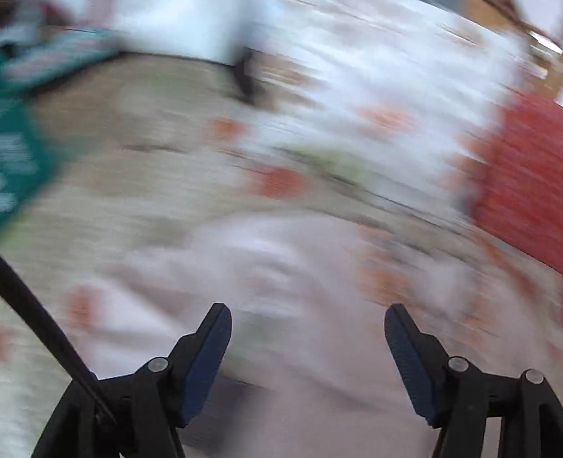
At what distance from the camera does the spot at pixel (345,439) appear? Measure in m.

0.204 m

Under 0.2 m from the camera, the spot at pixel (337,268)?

No

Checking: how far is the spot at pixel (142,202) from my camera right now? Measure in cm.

31.9 cm

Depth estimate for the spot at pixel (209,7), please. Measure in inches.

15.8 in

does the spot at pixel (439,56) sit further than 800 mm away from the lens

No

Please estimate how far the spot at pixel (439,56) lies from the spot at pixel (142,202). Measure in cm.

48.0 cm

